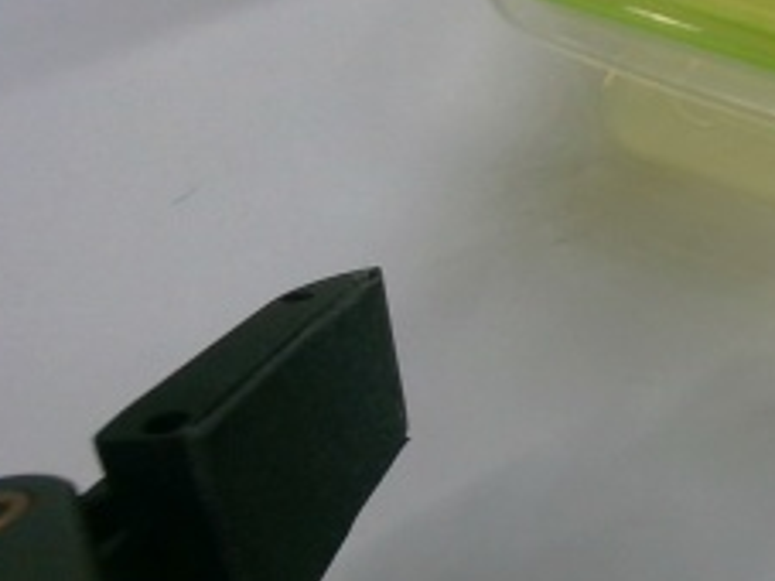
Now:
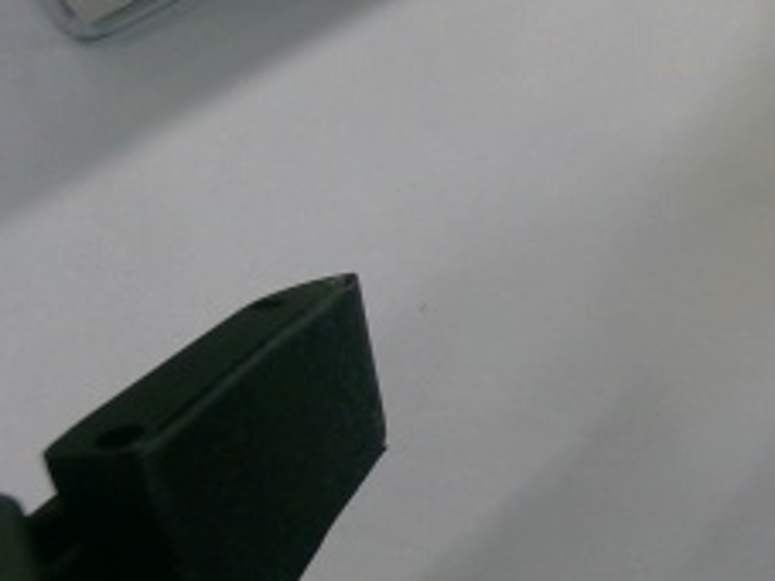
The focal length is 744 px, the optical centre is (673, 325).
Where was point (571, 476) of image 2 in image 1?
out of view
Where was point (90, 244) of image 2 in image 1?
out of view
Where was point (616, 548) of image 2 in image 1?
out of view
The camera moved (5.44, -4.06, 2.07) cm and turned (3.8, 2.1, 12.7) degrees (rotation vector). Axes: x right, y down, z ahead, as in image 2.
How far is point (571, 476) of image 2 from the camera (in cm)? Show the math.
Same point in image 1: out of view, so can't triangulate
Estimated depth ≈ 13.1 cm
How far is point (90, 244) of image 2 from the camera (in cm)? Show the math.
Same point in image 1: out of view, so can't triangulate
Estimated depth ≈ 16.1 cm
